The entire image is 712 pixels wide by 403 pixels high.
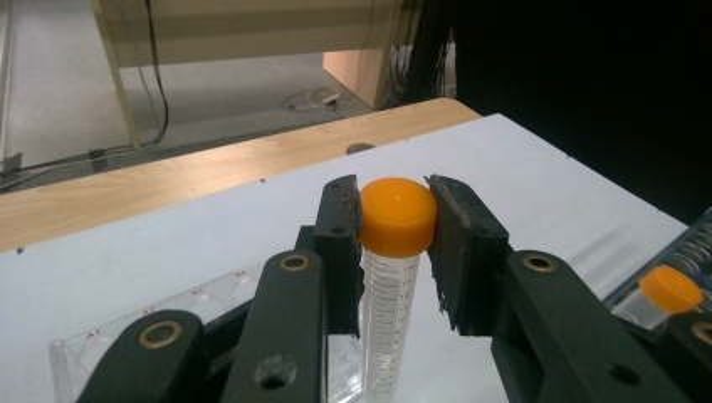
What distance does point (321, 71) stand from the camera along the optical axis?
7.352 feet

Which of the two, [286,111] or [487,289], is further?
[286,111]

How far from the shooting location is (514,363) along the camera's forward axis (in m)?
0.070

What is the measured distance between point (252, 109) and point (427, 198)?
1.800 metres

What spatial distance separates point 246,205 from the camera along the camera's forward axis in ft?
1.129

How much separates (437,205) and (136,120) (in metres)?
1.791

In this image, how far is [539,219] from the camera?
0.391 meters

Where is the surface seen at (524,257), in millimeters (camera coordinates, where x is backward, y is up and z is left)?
(-73, -12, -34)

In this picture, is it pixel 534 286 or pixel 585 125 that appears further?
pixel 585 125

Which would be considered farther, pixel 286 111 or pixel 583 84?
pixel 286 111

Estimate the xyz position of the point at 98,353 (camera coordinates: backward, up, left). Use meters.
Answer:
(-0.229, -0.097, 0.162)

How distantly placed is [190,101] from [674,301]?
75.42 inches

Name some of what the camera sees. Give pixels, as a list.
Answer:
- clear graduated tube (390, 303)

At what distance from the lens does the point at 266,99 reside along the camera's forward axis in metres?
1.864

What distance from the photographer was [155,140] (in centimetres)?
148.4

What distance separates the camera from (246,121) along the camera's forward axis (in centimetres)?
167.8

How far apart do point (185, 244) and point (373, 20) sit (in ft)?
5.115

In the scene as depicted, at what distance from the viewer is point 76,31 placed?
7.448ft
